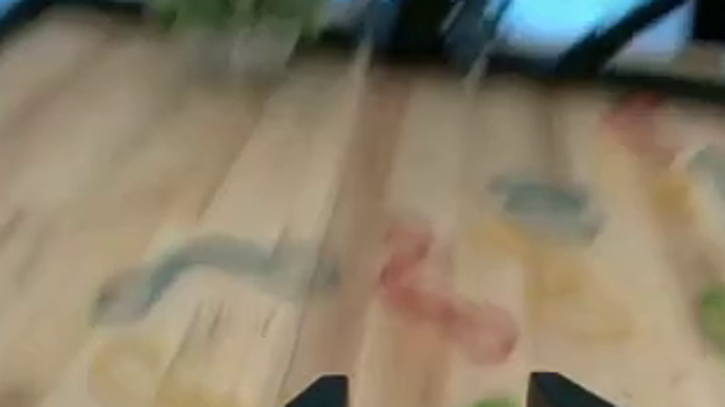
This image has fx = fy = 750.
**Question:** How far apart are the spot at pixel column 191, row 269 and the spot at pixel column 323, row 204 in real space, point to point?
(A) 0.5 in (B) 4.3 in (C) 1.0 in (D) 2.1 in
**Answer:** B

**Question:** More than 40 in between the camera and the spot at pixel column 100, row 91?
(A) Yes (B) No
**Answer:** B

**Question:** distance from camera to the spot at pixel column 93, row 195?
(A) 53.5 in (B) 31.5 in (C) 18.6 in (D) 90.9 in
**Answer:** C

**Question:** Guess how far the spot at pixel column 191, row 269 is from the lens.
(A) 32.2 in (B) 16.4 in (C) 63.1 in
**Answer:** B

